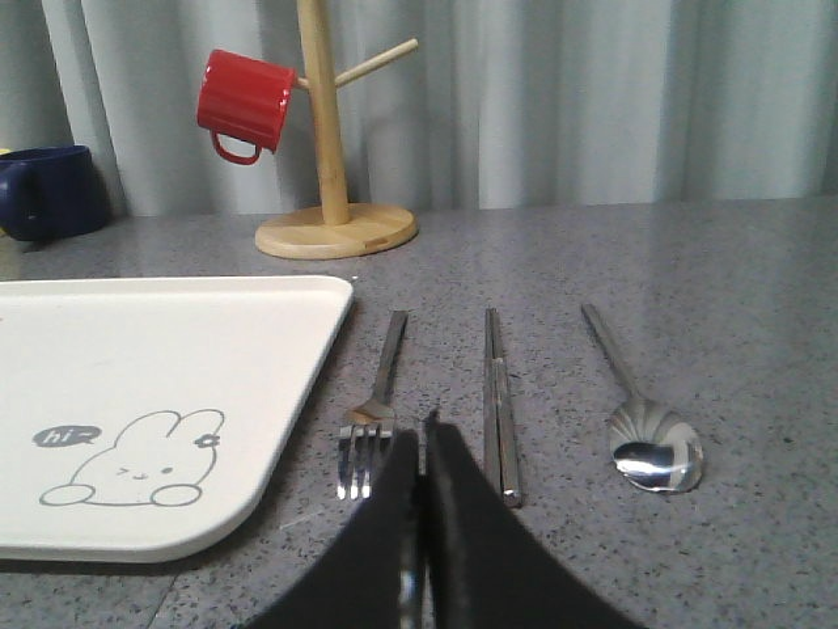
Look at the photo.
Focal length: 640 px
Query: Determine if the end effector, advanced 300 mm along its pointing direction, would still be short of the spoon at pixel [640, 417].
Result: No.
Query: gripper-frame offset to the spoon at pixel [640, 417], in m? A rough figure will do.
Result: Measured from the fingertips in the gripper's own frame, the spoon at pixel [640, 417] lies 0.10 m to the right, 0.08 m down and 0.16 m forward.
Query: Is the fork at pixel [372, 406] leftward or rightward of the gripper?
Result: Left, I think.
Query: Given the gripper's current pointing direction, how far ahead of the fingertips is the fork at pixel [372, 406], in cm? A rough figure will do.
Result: 16 cm in the pointing direction.
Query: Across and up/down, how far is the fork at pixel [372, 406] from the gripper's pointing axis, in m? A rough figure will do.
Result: In the end effector's frame, pointing the fingers straight at the fork at pixel [372, 406] calls for a shift of 0.02 m to the left and 0.08 m down.
